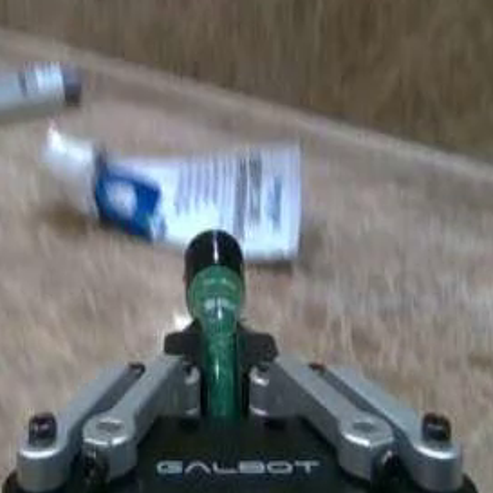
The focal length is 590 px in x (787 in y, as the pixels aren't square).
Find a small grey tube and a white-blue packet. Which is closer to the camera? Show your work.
Small grey tube: at (4, 93), depth ≈ 43.0 cm
White-blue packet: at (201, 199), depth ≈ 34.3 cm
Compare the depths: 34.3 < 43.0
Closer to the camera: white-blue packet
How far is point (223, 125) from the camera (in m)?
0.45
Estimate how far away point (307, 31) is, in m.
0.44
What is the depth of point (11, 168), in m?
0.39
